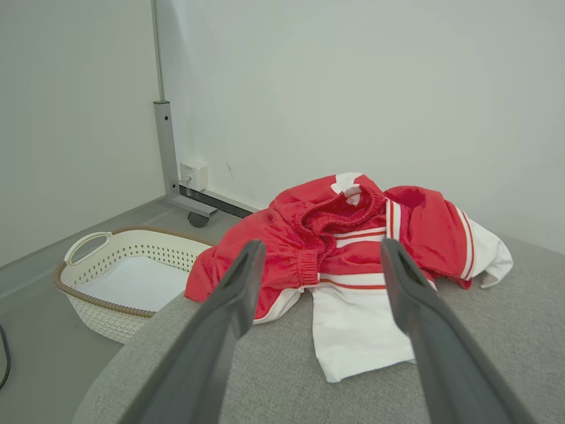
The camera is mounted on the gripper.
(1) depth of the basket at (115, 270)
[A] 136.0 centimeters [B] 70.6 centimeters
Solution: [B]
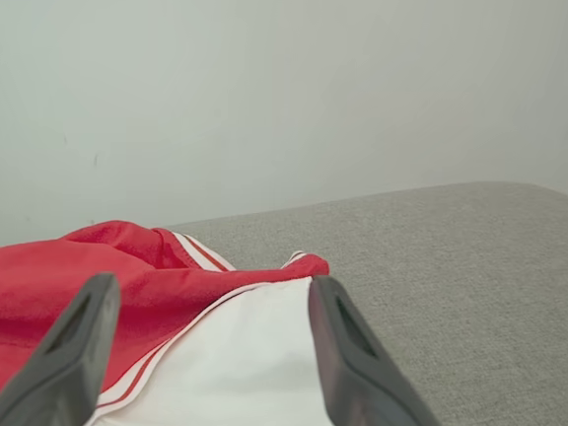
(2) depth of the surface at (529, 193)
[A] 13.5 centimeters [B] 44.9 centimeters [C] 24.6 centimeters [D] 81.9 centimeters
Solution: [B]
